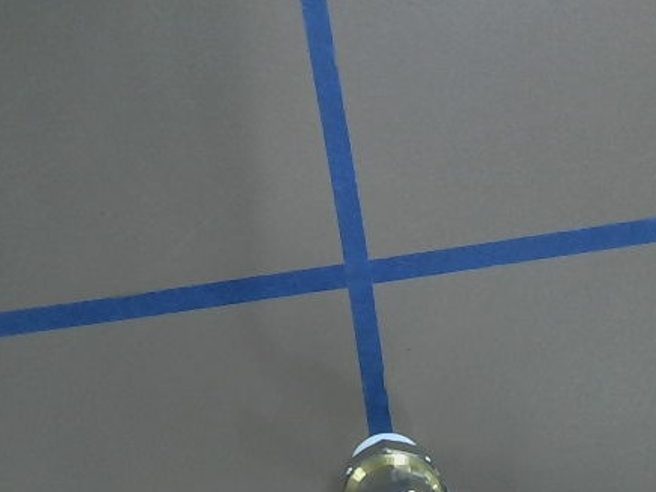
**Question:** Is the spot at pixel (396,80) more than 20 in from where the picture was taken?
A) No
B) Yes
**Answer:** A

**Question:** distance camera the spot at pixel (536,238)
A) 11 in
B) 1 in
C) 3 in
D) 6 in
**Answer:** A

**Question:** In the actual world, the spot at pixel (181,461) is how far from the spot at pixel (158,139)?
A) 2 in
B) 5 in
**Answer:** B

